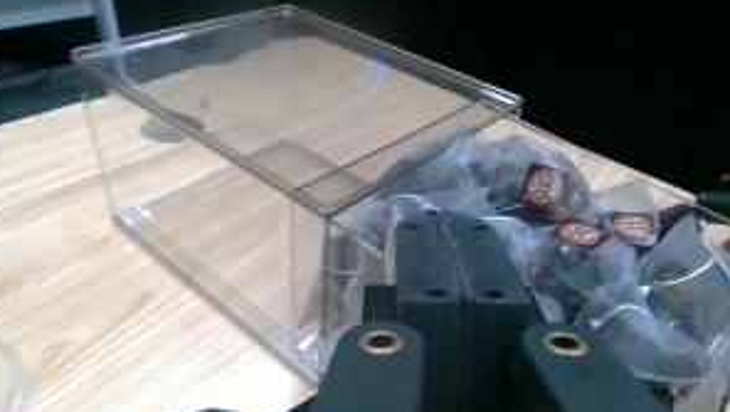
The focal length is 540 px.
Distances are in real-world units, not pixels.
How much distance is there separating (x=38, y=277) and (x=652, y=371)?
31.1cm

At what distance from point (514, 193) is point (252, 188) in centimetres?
12.6

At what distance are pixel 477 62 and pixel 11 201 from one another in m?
0.864

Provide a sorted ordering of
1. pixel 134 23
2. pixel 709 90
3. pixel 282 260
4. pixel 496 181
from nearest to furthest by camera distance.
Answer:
1. pixel 282 260
2. pixel 496 181
3. pixel 709 90
4. pixel 134 23

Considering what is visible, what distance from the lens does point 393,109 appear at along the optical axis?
355 millimetres

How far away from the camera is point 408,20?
1.161 metres

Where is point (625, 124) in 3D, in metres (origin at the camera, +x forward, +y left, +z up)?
(0.848, -0.420, 0.131)

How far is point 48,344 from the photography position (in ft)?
0.886

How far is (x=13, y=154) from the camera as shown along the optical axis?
40.1 cm

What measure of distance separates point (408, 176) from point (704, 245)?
0.131m

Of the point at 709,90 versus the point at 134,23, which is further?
the point at 134,23

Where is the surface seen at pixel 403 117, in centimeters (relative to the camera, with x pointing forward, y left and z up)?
(35.2, -2.5, 5.8)

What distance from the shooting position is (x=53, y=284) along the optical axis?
0.994ft

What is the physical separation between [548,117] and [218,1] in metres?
1.747

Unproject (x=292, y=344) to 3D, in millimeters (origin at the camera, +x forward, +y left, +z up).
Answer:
(260, 35, -67)

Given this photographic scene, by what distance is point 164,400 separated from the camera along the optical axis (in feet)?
0.822

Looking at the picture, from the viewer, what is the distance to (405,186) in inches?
8.98

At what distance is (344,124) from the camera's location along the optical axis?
39.5cm

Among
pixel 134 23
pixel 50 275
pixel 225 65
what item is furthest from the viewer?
pixel 134 23

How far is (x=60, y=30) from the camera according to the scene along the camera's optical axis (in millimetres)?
1948

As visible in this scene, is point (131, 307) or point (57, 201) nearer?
point (131, 307)

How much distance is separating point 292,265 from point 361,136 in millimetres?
176

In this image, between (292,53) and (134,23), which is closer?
(292,53)
